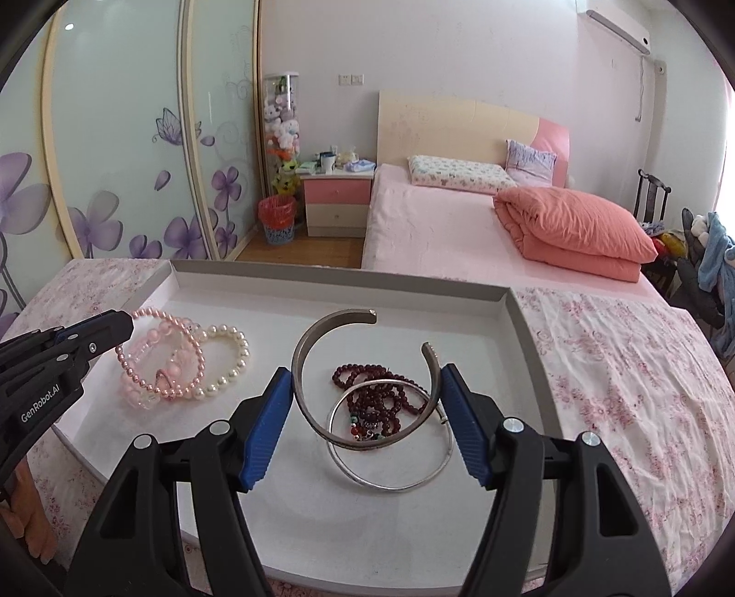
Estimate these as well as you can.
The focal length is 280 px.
[INFO] Euclidean point (340, 158)–point (204, 238) (millimeters): 1026
[INFO] camera-to-point (326, 388) distance (millimeters): 174
[INFO] point (340, 158) z-depth (millimeters): 1755
